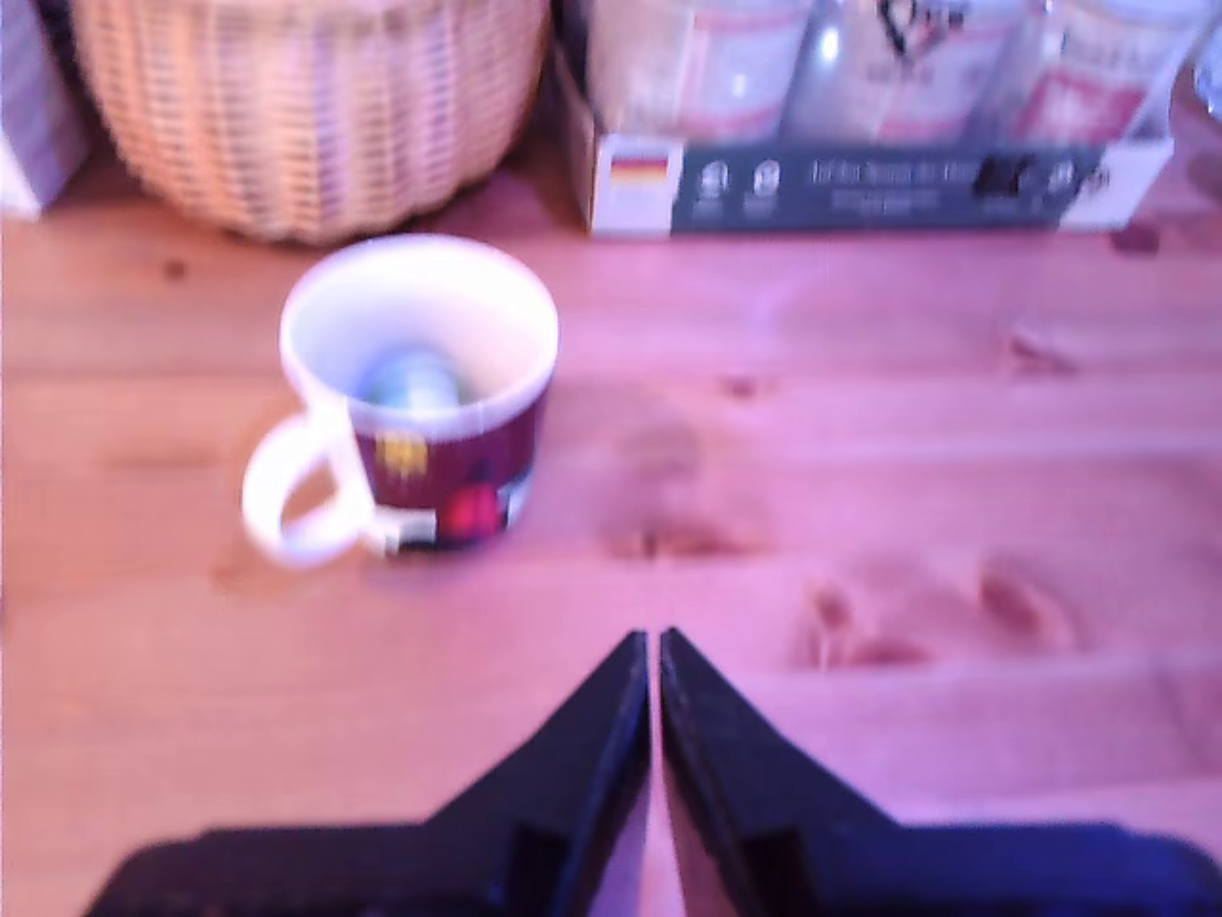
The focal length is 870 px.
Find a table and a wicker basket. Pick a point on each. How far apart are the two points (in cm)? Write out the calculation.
Table: pixel (915, 440), depth ≈ 36.9 cm
Wicker basket: pixel (306, 106), depth ≈ 33.6 cm
Difference in the image plane ≈ 27.8 cm
Depth difference = 36.9 − 33.6 = 3.3 cm
Total distance = √(difference in the image plane² + depth difference²) = √(27.8² + 3.3²) = 28.0 cm
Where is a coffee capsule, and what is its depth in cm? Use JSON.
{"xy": [409, 379], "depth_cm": 30.8}
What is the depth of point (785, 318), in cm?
41.0
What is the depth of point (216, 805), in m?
0.246
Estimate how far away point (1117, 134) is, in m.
0.436
